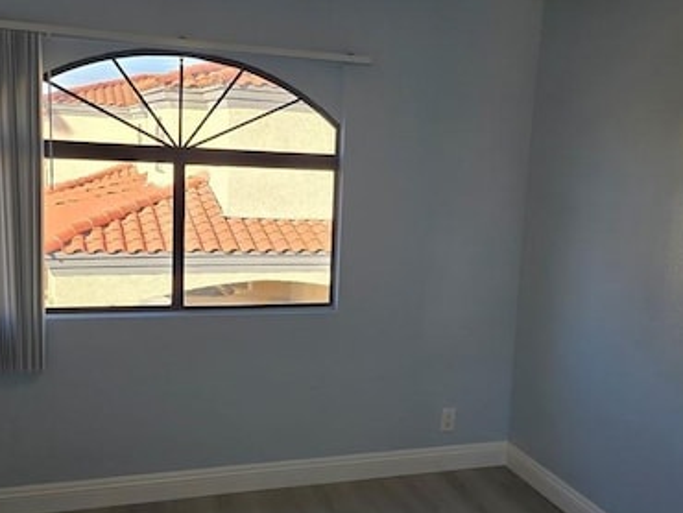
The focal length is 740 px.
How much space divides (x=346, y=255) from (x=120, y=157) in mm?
1116

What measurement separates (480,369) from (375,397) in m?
0.60

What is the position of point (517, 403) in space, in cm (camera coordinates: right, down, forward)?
(95, 79, 393)

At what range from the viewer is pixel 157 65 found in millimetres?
3339

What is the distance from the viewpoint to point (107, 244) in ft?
11.2

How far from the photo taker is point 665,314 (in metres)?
2.90

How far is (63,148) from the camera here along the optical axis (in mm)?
3240

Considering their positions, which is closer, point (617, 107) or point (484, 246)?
point (617, 107)

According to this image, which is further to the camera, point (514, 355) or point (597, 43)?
point (514, 355)

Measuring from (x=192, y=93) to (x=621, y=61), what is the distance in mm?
1897

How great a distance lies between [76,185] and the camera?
330cm

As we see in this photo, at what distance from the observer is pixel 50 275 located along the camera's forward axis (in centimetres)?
332

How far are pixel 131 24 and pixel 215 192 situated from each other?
80cm

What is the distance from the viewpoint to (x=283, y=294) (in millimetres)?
3667

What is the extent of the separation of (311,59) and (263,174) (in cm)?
58

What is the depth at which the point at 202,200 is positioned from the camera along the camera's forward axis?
3.48 meters

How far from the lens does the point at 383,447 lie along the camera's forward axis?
12.5 feet

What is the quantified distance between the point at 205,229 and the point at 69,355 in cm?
81

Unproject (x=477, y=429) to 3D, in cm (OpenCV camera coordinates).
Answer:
(74, 94, 396)

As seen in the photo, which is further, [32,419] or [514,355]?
[514,355]

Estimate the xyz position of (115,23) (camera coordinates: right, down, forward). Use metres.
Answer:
(-0.94, -0.98, 3.18)
